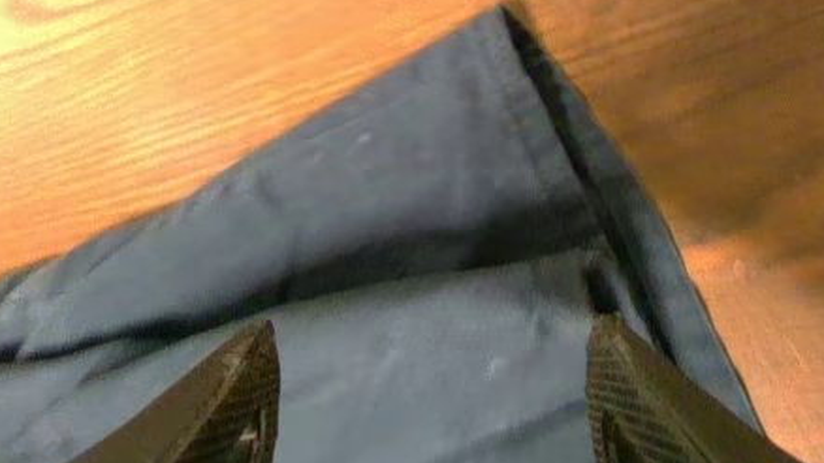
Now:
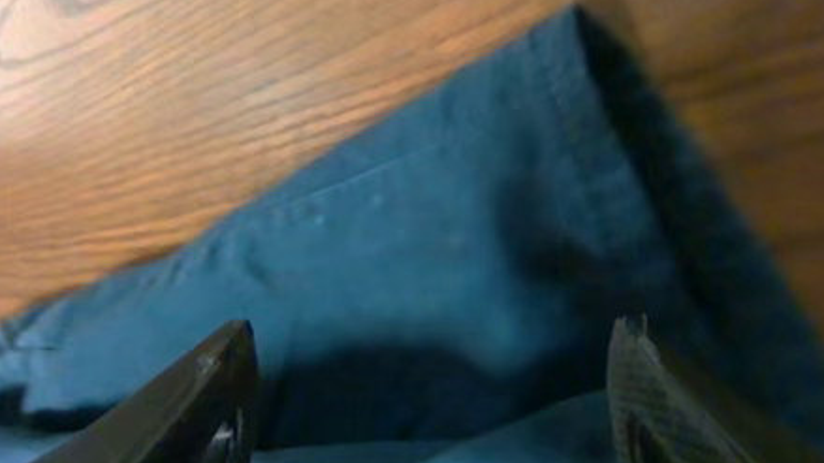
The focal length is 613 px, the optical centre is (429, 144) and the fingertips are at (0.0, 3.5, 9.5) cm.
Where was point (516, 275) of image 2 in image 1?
[467, 172]
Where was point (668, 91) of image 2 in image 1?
[555, 56]
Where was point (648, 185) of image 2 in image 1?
[548, 109]
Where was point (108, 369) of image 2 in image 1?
[121, 298]
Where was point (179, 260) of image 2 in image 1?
[192, 201]
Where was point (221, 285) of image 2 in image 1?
[237, 211]
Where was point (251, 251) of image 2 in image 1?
[262, 183]
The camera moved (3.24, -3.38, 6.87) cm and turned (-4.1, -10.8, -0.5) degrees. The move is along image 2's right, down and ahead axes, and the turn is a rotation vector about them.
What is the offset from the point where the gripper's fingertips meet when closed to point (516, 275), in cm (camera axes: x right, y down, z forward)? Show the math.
Match in image 1: (467, 172)
Lens distortion: small
Without the rotation = (467, 172) rotated by (4.1, 10.8, 0.5) degrees = (586, 129)
Disparity in y = 129 - 275 = -146 px
Pixels from centre = 129 - 144 = -15 px
Depth = (focal length · move down - pixels from centre · move ahead) / disparity = (613 · (-3.38) - (-15) · 6.87) / (-146) = (-2071.94 - (-103.05)) / (-146) = -1968.89 / (-146) = 13.5 cm
Right of the camera = (x - centre x) · depth / focal length = (516 - 429) · 13.5 / 613 = 1.9 cm
Down from the camera = (y - centre y) · depth / focal length = (275 - 144) · 13.5 / 613 = 2.9 cm
Offset = (right, down, depth) - fingertips = (1.9, 2.9, 13.5) - (0.0, 3.5, 9.5) = (1.9, -0.6, 4.0) cm
If I closed now, would that point be between the fingertips? no
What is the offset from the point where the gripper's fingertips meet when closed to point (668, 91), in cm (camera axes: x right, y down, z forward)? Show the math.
Match in image 1: (555, 56)
Lens distortion: small
Without the rotation = (555, 56) rotated by (4.1, 10.8, 0.5) degrees = (686, 6)
Disparity in y = 6 - 91 = -85 px
Pixels from centre = 6 - 144 = -138 px
Depth = (focal length · move down - pixels from centre · move ahead) / disparity = (613 · (-3.38) - (-138) · 6.87) / (-85) = (-2071.94 - (-948.06)) / (-85) = -1123.88 / (-85) = 13.2 cm
Right of the camera = (x - centre x) · depth / focal length = (668 - 429) · 13.2 / 613 = 5.1 cm
Down from the camera = (y - centre y) · depth / focal length = (91 - 144) · 13.2 / 613 = -1.1 cm
Offset = (right, down, depth) - fingertips = (5.1, -1.1, 13.2) - (0.0, 3.5, 9.5) = (5.1, -4.6, 3.7) cm
If I closed now, would that point be between the fingertips? no
